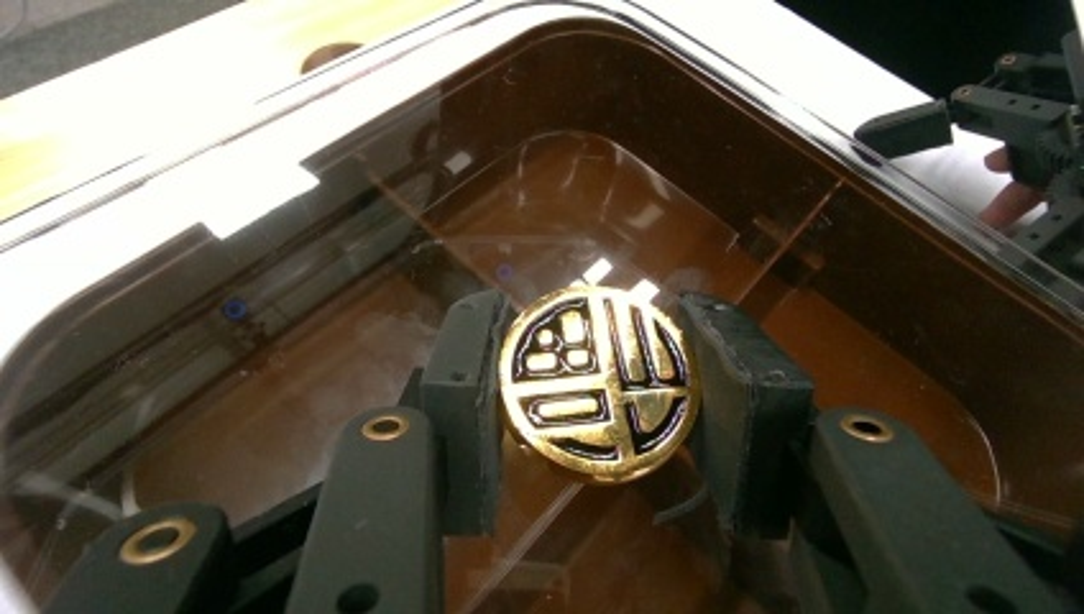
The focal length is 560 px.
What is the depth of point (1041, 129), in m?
0.230
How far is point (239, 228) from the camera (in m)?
0.170
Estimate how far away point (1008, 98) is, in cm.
24.4
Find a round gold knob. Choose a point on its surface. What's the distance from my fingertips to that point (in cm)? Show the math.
Where the fingertips would meet: at (589, 344), depth ≈ 11.4 cm
Round gold knob: at (599, 385), depth ≈ 8.8 cm
Forward = object depth - fingertip depth = 8.8 - 11.4 = -2.6 cm
Right of the fingertips ≈ -0.1 cm
Down from the fingertips ≈ 0.5 cm
Total distance = √(forward² + right² + down²) = √((-2.6)² + (-0.1)² + 0.5²) = 2.6 cm
